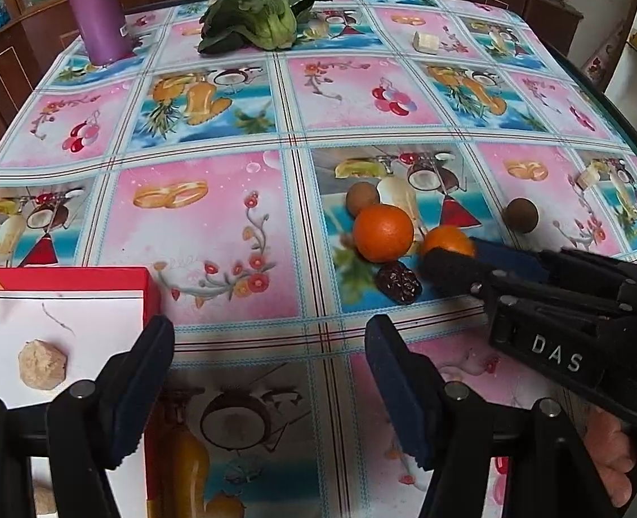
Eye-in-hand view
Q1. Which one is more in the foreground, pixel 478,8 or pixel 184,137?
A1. pixel 184,137

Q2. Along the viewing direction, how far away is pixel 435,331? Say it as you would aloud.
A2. eighteen centimetres

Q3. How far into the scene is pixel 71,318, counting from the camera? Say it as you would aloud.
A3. sixteen centimetres

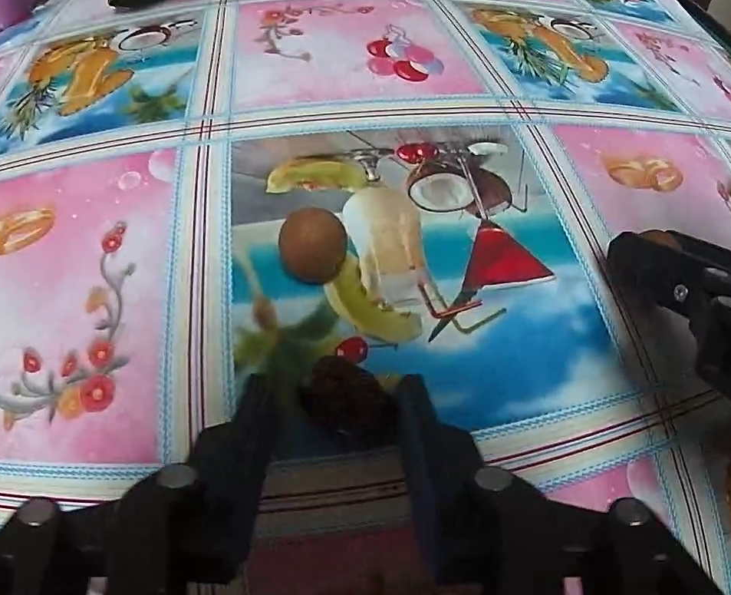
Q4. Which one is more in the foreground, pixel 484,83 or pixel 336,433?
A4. pixel 336,433

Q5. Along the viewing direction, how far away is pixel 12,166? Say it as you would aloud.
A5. seventeen centimetres

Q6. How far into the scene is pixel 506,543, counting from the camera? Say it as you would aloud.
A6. six centimetres

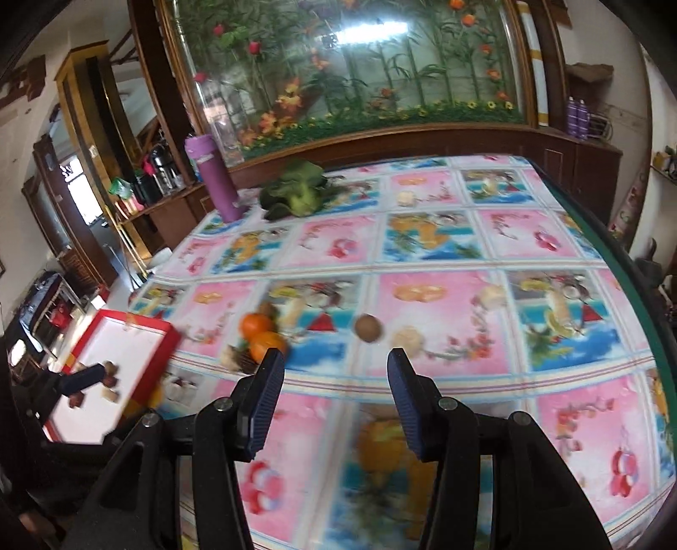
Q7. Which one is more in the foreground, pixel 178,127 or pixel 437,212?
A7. pixel 437,212

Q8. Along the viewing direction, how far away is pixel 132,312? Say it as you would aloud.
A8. thirty-seven centimetres

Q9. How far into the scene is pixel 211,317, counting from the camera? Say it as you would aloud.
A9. thirty-two centimetres

